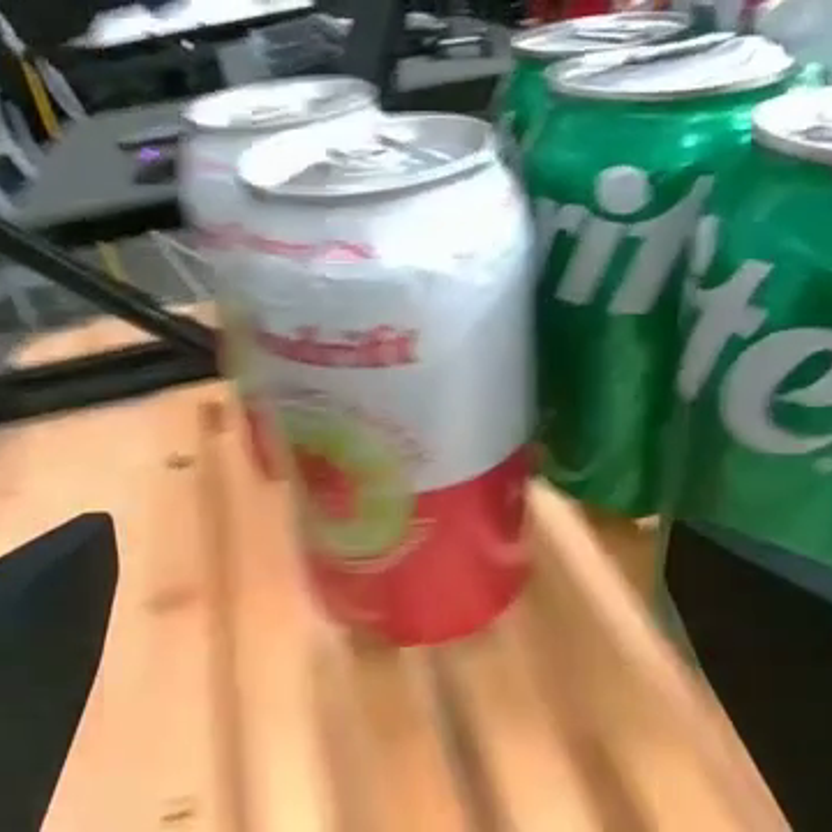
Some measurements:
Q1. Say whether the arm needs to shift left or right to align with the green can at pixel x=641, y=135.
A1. right

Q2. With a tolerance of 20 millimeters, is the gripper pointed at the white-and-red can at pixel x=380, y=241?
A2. no

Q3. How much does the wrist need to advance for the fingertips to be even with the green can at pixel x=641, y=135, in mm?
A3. 80 millimeters

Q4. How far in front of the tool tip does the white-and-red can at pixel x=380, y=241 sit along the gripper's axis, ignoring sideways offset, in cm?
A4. 4.6 centimeters

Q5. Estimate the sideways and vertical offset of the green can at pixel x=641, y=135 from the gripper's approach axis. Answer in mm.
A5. right by 56 millimeters and up by 56 millimeters

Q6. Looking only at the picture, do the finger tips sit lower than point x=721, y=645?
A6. no

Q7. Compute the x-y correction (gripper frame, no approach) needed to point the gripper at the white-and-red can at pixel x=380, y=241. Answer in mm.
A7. left by 3 millimeters and up by 37 millimeters

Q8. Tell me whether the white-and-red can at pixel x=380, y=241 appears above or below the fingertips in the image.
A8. above

